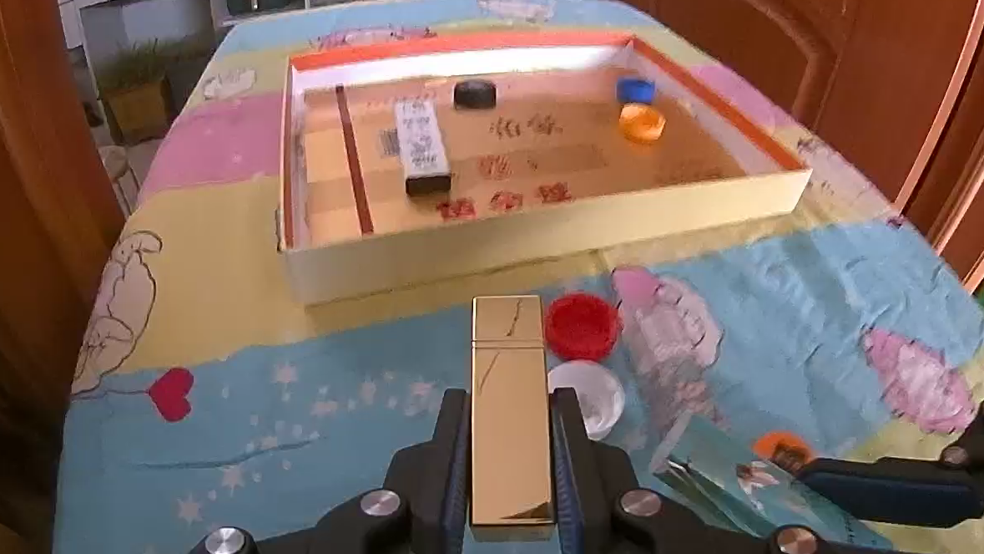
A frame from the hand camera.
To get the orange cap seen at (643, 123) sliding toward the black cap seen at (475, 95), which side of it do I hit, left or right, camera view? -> right
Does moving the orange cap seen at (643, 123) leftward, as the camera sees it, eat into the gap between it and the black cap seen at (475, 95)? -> yes
